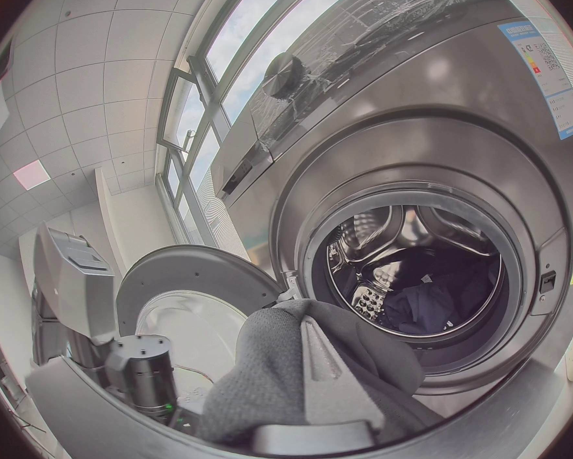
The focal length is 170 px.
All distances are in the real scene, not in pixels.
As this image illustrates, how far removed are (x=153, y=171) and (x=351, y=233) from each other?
4.175 m

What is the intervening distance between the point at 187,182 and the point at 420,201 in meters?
3.049

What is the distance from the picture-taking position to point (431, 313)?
256 mm

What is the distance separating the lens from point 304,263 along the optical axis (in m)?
0.271

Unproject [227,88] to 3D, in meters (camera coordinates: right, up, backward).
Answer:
(-0.569, 1.330, -1.252)

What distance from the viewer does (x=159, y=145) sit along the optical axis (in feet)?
8.164

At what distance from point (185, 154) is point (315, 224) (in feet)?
9.253

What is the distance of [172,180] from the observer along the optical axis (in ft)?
9.867

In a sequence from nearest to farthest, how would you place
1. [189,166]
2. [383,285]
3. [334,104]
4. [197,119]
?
[334,104] < [383,285] < [197,119] < [189,166]

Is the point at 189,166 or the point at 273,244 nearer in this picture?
the point at 273,244

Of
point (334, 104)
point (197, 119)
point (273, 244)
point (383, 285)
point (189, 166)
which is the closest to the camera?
point (334, 104)

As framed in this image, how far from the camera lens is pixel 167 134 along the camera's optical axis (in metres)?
2.164

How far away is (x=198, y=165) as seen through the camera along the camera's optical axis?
213.5 centimetres

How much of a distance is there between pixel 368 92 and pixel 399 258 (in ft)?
1.508

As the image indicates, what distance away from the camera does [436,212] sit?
1.043ft

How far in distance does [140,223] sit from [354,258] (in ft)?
13.091

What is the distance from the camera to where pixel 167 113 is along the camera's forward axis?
1.814 m

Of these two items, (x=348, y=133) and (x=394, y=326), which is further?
(x=394, y=326)

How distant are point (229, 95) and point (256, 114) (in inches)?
65.07

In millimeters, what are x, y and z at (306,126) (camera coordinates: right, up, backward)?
(22, 120, -176)

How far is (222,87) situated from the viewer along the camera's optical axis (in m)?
1.274

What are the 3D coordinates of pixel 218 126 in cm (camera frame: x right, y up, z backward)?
(-64.1, 96.2, -137.2)

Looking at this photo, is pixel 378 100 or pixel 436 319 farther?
pixel 436 319
